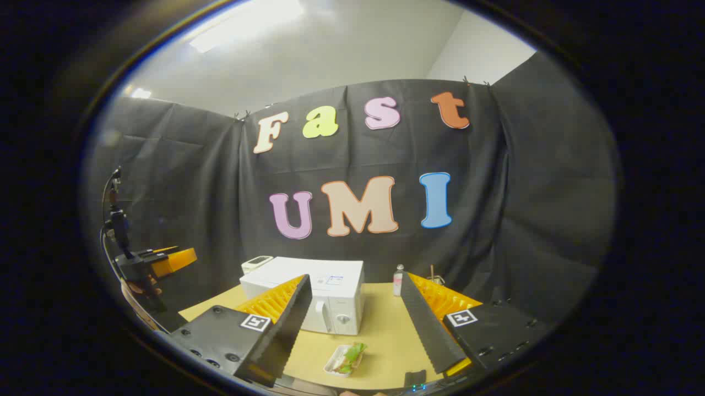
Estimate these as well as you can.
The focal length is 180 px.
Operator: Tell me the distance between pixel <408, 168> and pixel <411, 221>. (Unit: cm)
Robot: 29.5 centimetres
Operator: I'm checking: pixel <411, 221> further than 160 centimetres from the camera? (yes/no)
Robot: no
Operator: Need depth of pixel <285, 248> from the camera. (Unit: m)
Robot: 0.985 metres
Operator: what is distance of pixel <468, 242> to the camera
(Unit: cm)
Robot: 77.2 centimetres
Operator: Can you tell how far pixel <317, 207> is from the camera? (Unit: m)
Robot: 0.924 metres
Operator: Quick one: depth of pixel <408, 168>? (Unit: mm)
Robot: 825 millimetres
